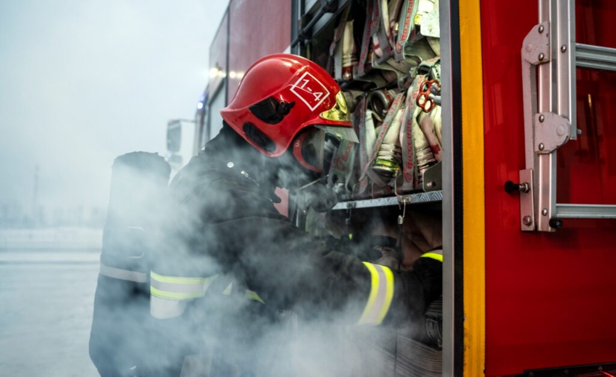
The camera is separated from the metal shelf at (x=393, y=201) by 47.6 inches.
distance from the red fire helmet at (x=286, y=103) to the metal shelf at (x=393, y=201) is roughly 14.0 inches
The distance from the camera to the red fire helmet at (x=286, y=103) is 46.1 inches.
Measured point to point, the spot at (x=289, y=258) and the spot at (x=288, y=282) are 1.8 inches apart.
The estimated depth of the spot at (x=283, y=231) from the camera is 36.5 inches.
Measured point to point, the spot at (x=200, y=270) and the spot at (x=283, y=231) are 7.9 inches apart.
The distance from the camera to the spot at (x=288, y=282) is 36.2 inches.
